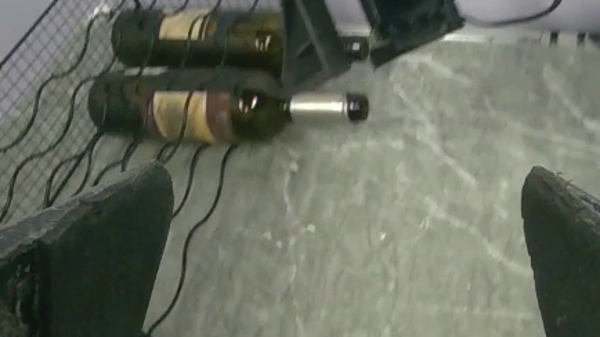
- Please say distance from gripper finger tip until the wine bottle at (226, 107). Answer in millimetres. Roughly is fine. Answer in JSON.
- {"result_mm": 433}
